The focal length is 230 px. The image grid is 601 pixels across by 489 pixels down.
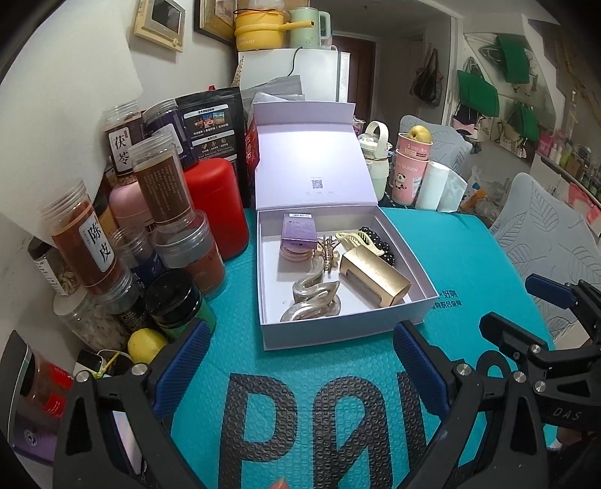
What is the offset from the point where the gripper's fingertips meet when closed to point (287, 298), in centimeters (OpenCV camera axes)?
(-1.7, 2.6, 18.7)

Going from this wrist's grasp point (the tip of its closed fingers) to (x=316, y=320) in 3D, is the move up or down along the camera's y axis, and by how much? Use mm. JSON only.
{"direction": "down", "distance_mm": 34}

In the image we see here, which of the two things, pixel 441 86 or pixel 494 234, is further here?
pixel 441 86

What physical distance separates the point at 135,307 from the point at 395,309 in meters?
0.309

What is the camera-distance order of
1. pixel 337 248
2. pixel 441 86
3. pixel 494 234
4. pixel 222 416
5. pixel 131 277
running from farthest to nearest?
pixel 441 86 → pixel 494 234 → pixel 337 248 → pixel 131 277 → pixel 222 416

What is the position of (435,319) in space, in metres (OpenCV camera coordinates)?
(0.201, 0.095, 0.288)

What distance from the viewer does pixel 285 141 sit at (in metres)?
0.433

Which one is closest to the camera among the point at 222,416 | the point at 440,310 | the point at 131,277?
the point at 222,416

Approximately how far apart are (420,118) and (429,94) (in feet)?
1.315

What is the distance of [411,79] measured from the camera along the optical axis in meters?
1.845

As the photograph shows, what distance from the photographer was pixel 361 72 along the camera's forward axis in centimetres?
278.6

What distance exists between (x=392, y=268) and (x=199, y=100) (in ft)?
1.387

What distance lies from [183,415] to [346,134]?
22.43 inches

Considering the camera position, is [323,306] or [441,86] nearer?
[323,306]

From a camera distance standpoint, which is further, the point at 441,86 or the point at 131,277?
the point at 441,86

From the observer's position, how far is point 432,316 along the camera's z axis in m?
0.293

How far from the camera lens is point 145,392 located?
5.6cm

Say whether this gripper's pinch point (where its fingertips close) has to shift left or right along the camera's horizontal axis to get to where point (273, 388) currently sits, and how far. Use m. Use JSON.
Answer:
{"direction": "left", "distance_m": 0.029}

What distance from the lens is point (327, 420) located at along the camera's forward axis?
0.197m

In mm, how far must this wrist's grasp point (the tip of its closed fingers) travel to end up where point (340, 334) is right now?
150

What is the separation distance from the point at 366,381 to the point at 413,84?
2584mm

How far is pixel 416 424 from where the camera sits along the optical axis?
0.182 meters

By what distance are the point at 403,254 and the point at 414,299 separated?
0.072m

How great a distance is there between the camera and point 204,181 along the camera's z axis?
0.286 metres

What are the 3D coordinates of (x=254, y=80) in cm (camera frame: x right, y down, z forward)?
(-20.2, -78.2, 80.7)

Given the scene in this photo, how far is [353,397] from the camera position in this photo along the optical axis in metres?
0.216

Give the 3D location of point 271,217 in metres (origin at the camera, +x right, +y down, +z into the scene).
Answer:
(-0.049, -0.064, 0.395)
